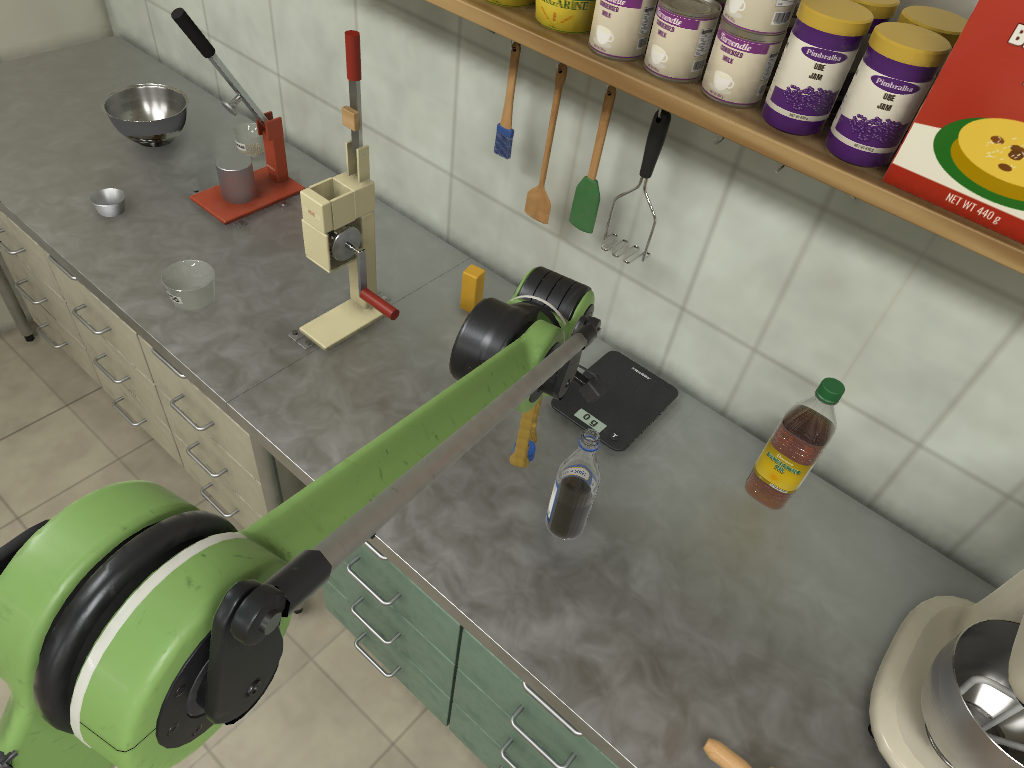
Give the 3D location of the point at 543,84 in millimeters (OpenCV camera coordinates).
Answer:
(57, -540, 1310)

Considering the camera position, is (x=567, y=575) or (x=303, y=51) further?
(x=303, y=51)

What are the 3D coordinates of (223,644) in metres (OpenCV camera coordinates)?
(-0.126, 0.114, 0.318)

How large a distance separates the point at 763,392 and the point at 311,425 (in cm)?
82.4

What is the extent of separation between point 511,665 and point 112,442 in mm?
1756

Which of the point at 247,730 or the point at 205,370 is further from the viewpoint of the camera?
the point at 247,730

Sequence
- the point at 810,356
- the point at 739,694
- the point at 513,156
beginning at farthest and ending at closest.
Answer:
the point at 513,156
the point at 810,356
the point at 739,694

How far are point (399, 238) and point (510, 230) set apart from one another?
29.6 cm

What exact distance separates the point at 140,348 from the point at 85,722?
5.332ft

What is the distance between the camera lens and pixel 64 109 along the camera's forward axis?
1.93 meters

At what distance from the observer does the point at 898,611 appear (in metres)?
1.17

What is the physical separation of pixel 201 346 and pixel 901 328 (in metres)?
1.22

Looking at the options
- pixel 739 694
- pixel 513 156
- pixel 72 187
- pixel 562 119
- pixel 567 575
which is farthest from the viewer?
pixel 72 187

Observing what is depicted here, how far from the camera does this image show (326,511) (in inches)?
17.69

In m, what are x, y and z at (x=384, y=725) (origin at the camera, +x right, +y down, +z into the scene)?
(-0.314, 0.842, 1.791)

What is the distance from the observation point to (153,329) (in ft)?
4.63

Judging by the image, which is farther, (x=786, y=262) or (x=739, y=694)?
(x=786, y=262)

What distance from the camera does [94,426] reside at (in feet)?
7.57

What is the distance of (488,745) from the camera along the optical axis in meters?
1.57

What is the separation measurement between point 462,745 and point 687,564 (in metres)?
0.93

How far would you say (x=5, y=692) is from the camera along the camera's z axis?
5.730 feet

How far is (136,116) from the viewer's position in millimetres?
1881

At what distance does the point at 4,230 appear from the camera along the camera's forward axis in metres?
2.07
